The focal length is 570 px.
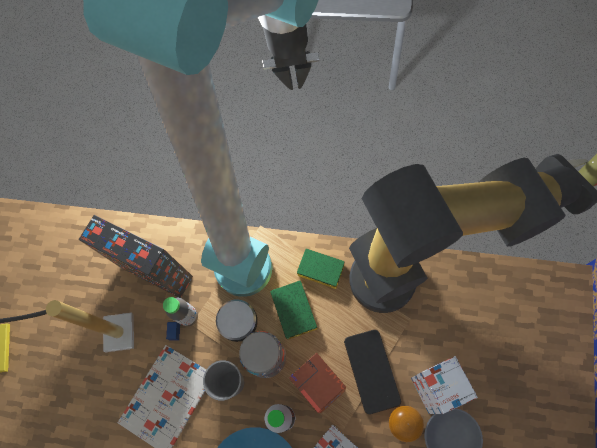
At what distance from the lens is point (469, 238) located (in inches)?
83.73

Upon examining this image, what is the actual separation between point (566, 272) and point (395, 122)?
1212mm

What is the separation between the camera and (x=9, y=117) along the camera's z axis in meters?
2.436

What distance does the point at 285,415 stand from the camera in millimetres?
1053

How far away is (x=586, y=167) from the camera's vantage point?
1.157m

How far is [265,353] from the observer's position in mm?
1097

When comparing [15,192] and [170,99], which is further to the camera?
[15,192]

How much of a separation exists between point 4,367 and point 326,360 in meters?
0.687

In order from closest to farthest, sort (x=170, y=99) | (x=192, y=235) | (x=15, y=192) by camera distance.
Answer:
(x=170, y=99)
(x=192, y=235)
(x=15, y=192)

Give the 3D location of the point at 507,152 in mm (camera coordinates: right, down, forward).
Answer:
(806, -276, 2223)

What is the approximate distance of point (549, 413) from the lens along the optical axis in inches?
44.38

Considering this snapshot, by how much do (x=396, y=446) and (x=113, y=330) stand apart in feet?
2.009

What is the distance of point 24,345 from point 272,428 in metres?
0.592

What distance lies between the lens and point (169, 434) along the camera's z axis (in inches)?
45.44

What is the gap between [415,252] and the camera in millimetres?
807

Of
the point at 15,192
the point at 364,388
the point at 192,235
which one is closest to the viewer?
the point at 364,388

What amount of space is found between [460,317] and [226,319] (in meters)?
0.487

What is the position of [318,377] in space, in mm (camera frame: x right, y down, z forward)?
(35, 266, 995)

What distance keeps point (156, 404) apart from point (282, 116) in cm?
144.0

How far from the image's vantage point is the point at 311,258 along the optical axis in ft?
4.033

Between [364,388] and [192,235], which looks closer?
[364,388]

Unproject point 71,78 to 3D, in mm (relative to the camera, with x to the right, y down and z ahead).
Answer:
(-987, -632, 2476)

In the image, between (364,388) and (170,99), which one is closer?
(170,99)
